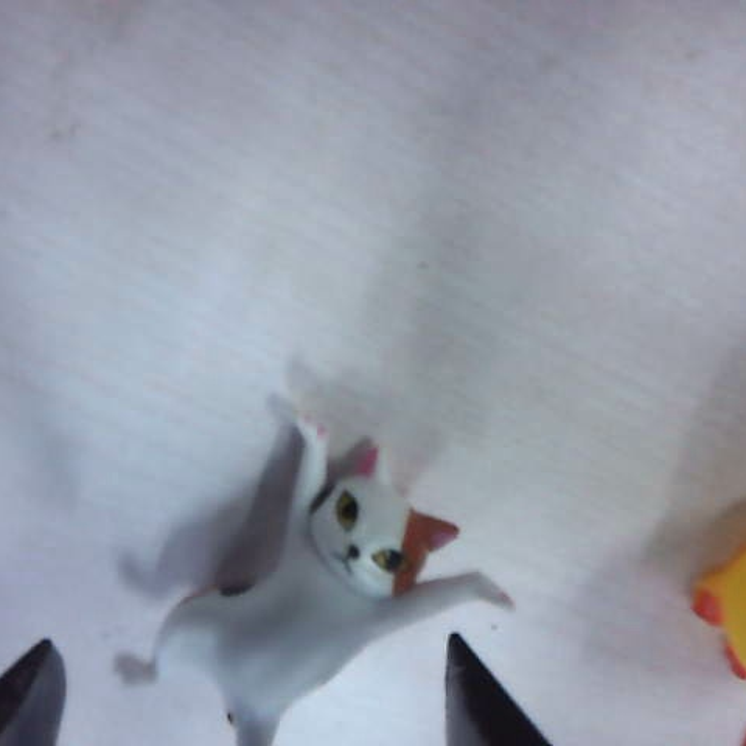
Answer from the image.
The sideways correction needed to align the end effector with the cat seen at (250, 707) is 0.3 centimetres to the left.
The fingertips would draw level with the cat seen at (250, 707) after a forward move of 0.7 centimetres.
In the end effector's frame, the cat seen at (250, 707)'s up/down displacement from the approach line is 2.5 centimetres down.
